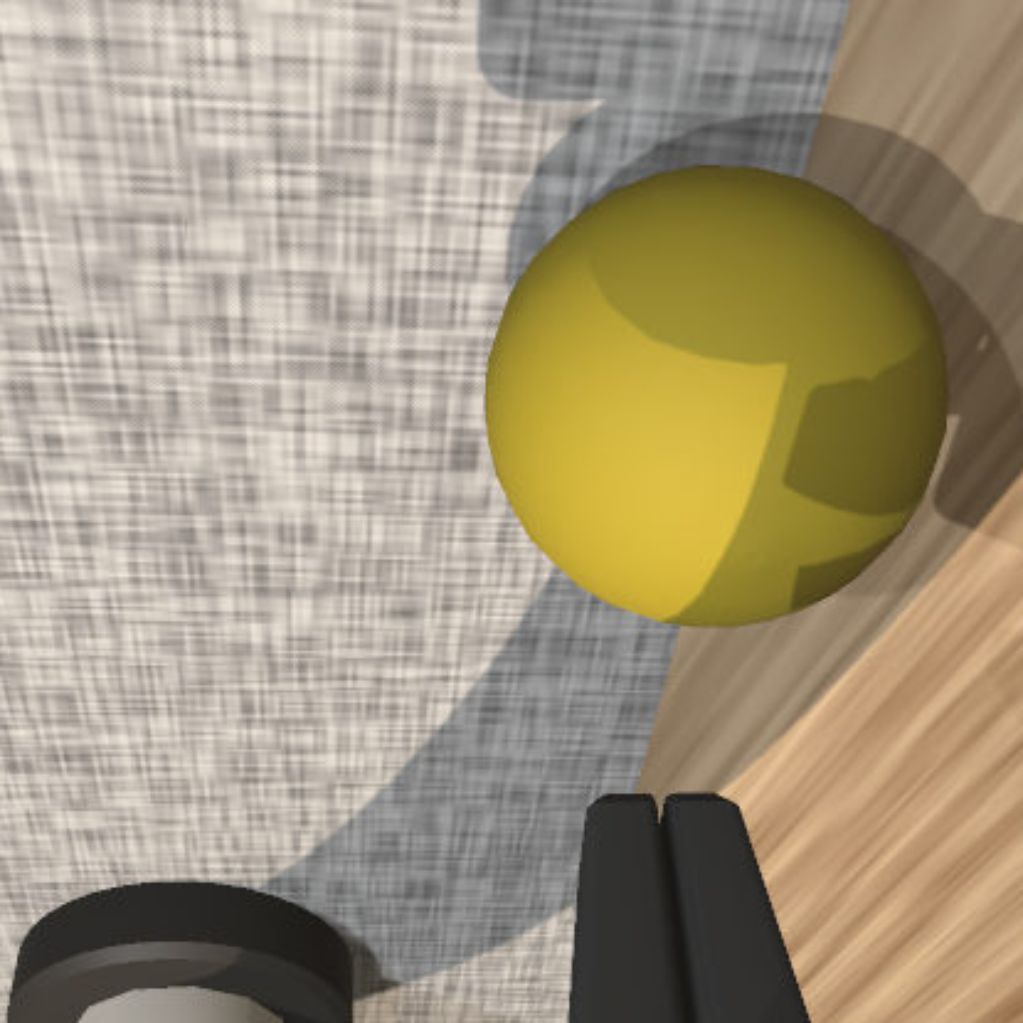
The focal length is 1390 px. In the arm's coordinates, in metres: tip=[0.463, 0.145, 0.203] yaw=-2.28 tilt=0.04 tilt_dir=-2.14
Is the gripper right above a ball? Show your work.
Ball: pixel (716, 395)
Spot straight below the gripper: (531, 107)
Gap right in the image ≈ 0.019 m
Gap up in the image ≈ -0.008 m
Image right, in the arm's axes = (cos(yaw), sin(yaw)) = (cos(-2.28), sin(-2.28)) = (-0.651, -0.759)
Image up, in the arm's axes = (-sin(yaw), cos(yaw)) = (0.759, -0.651)
Move = gap right · image right + gap up · image up = 0.019 · (-0.651, -0.759) + (-0.008) · (0.759, -0.651) = (-0.018, -0.009) m
Target = tip + move = (0.463, 0.145) + (-0.018, -0.009) = (0.445, 0.136) m
Length of the move = √((-0.018)² + (-0.009)²) = 0.02012 m
Lined up (within 0.02 m)? 0.02012 ≥ 0.02, so no
